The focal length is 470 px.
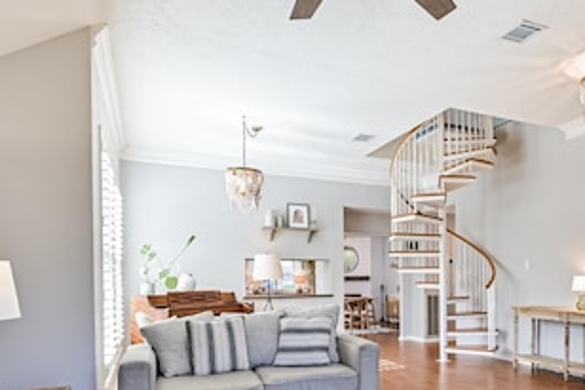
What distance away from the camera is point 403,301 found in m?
7.78

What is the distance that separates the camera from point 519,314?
4.96m

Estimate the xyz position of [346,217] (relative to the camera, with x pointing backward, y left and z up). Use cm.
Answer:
(-880, -108, -46)

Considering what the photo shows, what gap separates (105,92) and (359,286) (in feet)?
24.6

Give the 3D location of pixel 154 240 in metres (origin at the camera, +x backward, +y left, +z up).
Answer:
(-6.87, 1.70, -0.67)

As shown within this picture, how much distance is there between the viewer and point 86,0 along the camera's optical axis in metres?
3.37

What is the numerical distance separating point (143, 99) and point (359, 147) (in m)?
2.57

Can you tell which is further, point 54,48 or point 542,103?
point 542,103

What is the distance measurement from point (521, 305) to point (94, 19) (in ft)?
16.3

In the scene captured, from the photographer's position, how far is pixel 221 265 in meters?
6.98

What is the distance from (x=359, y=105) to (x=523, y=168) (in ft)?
7.78

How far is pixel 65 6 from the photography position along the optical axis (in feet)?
11.0

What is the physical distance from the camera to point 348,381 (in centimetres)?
321

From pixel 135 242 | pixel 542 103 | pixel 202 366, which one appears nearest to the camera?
pixel 202 366

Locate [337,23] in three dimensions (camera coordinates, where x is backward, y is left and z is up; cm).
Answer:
(-333, -35, 109)

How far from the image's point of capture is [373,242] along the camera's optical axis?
1084 centimetres

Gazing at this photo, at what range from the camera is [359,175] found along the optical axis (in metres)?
7.55

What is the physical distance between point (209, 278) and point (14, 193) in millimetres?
3709

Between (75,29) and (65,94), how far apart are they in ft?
1.37

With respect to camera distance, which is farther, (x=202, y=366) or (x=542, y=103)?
(x=542, y=103)

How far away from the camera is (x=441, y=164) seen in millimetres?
5485

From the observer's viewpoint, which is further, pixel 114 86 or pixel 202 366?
pixel 114 86

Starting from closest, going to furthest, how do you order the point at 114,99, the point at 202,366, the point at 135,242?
the point at 202,366 → the point at 114,99 → the point at 135,242
